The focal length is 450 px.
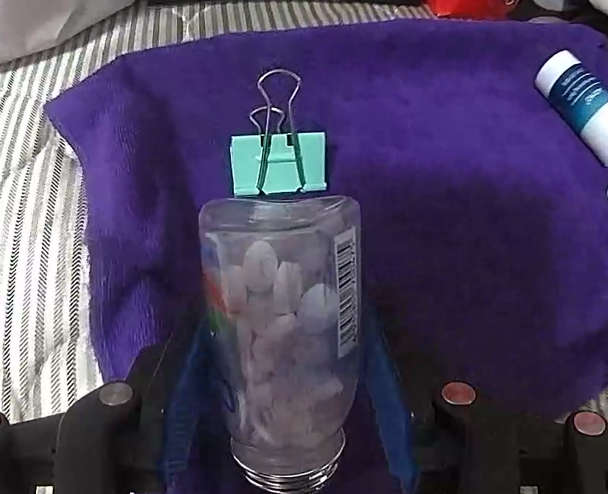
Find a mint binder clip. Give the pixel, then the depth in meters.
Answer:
(279, 159), 0.191 meters

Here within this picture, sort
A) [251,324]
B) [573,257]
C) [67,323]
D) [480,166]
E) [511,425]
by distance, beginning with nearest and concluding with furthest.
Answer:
1. [511,425]
2. [251,324]
3. [67,323]
4. [573,257]
5. [480,166]

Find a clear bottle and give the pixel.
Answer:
(282, 330)

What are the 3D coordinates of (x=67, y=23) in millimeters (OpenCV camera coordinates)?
(-145, -132, 222)

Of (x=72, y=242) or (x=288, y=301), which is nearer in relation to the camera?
(x=288, y=301)

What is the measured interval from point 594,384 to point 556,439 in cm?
13.3

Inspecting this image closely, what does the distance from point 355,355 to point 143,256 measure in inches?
2.94

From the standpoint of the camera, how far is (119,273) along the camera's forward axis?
0.13 metres

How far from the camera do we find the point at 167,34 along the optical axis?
0.26 m

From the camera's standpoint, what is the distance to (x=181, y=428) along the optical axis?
8.3cm

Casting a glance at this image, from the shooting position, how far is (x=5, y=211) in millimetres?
182

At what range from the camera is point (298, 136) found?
0.19 meters

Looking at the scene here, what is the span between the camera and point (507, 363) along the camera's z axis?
17.4cm

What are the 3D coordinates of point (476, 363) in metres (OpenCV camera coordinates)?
(0.070, 0.049, 0.172)

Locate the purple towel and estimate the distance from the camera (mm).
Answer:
[440, 181], 216 mm

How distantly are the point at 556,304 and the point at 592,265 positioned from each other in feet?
0.13

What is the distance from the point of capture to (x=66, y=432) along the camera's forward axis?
6.6 cm

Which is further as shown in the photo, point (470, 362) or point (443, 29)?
point (443, 29)

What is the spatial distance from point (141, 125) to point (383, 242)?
115 mm

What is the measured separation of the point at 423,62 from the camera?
24.2 centimetres
